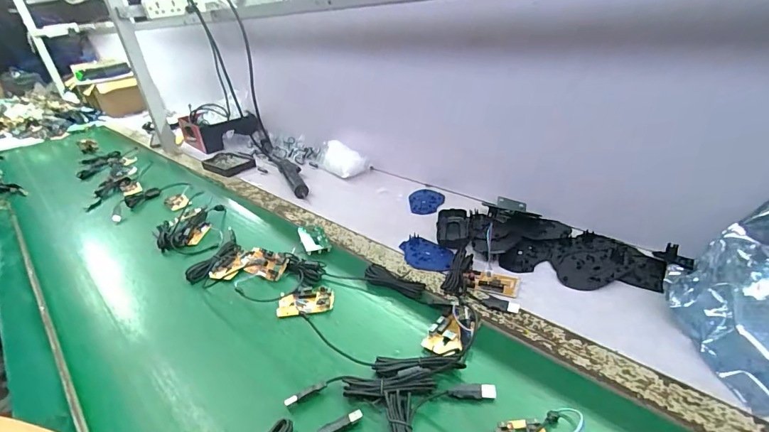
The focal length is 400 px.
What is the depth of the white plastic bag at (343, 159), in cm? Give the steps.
Edges: (323, 145), (367, 169)
Real size ≈ 12.8 cm
Size in the image = √((367 - 323)² + (169 - 145)²) = 50 px
Distance = focal length × real size / size in the image = 400 × 12.8 / 50 = 102.4 cm
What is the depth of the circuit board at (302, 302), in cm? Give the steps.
Edges: (276, 309), (334, 298)
Real size ≈ 8.6 cm
Size in the image = √((334 - 276)² + (309 - 298)²) = 59 px
Distance = focal length × real size / size in the image = 400 × 8.6 / 59 = 58.3 cm
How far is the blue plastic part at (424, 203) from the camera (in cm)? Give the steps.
Edges: (408, 201), (444, 201)
Real size ≈ 7.5 cm
Size in the image = 444 - 408 = 36 px
Distance = focal length × real size / size in the image = 400 × 7.5 / 36 = 83.3 cm
